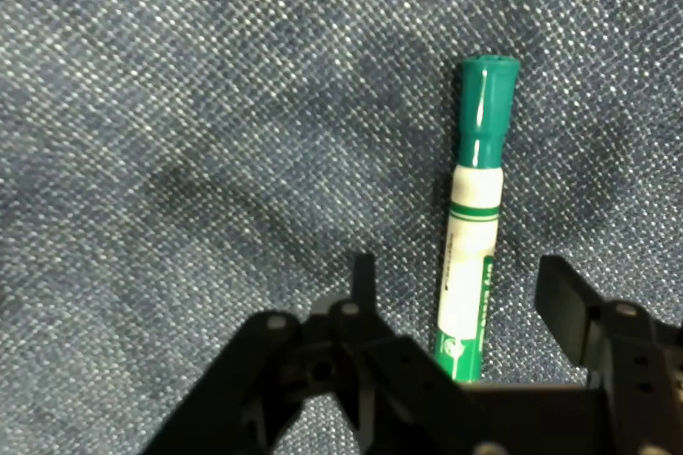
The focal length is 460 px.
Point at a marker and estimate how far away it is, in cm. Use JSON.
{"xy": [489, 70], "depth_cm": 13.6}
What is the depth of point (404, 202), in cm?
16.1
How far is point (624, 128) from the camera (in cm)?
15.5
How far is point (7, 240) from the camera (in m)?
0.16
